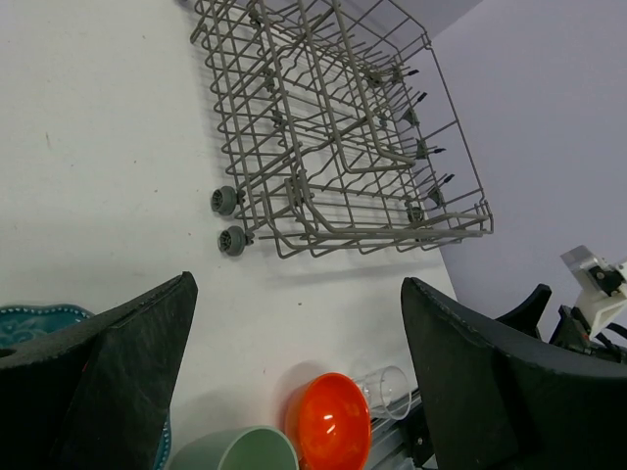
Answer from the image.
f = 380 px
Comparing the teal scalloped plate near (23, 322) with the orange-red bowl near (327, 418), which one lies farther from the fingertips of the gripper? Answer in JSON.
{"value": "orange-red bowl"}

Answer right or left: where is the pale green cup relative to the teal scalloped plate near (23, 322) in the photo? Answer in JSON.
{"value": "right"}

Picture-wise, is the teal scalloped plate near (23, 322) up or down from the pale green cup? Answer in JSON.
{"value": "up"}

